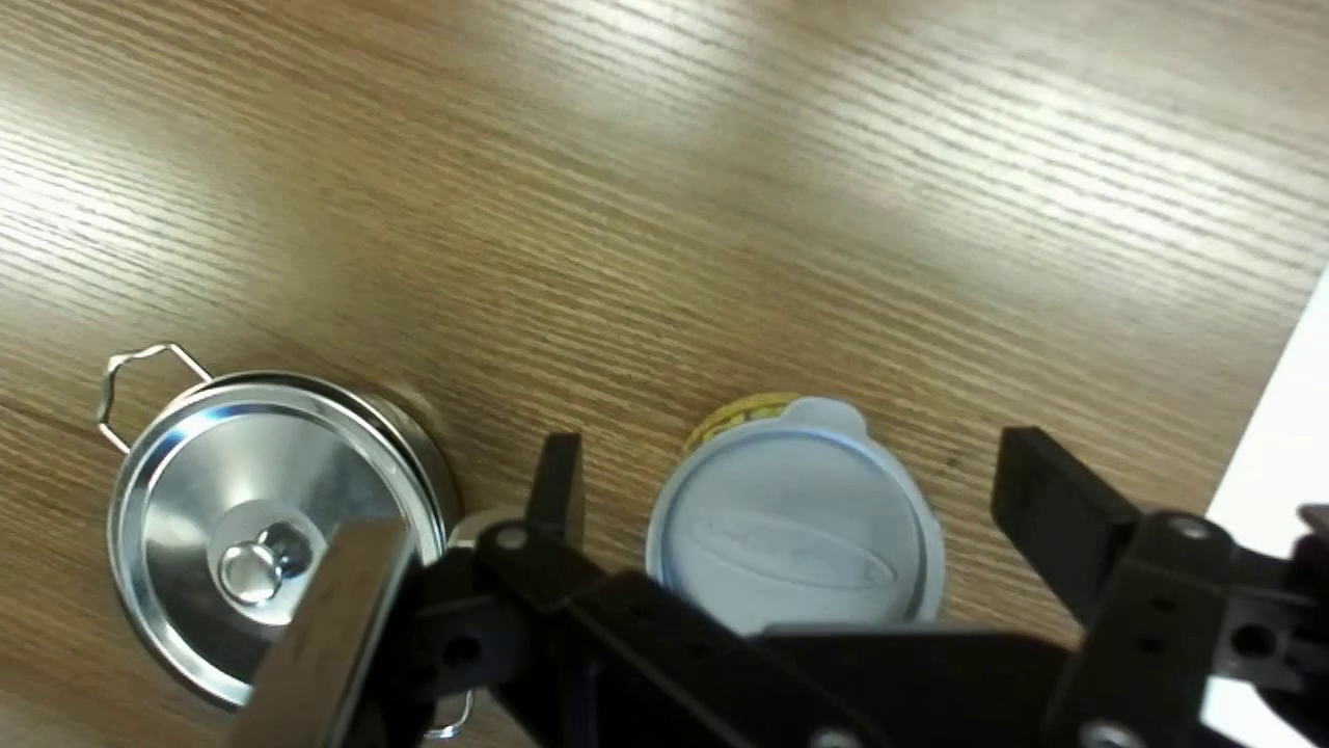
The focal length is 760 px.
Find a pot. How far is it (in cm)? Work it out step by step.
Location: (260, 478)
Endpoints: (113, 579), (360, 392)
Size in pixels = √((360 − 113)² + (579 − 392)²) = 310 px
Real size ≈ 9.0 cm
Depth = focal length × real size ÷ size in pixels = 760 × 9.0 ÷ 310 = 22.1 cm
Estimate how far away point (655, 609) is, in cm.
9.0
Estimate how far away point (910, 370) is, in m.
0.232
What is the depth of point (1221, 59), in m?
0.213
